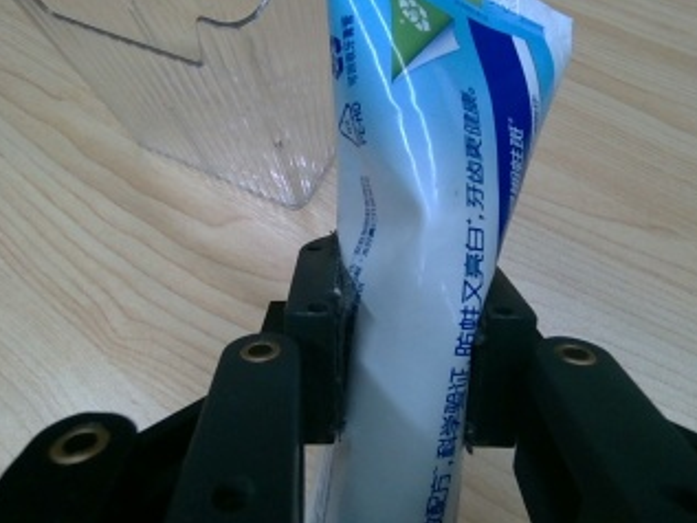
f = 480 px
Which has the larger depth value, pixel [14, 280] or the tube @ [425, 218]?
Pixel [14, 280].
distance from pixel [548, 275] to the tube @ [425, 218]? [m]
0.148 metres.
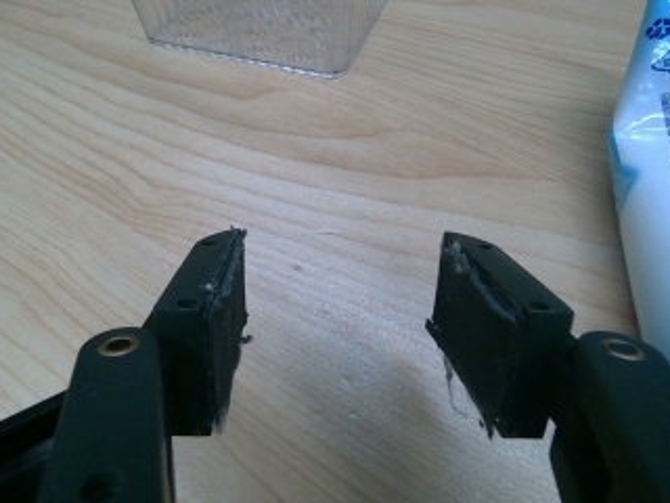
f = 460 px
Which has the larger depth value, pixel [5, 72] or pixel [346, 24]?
Pixel [5, 72].
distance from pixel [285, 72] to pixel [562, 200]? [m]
0.120 metres.
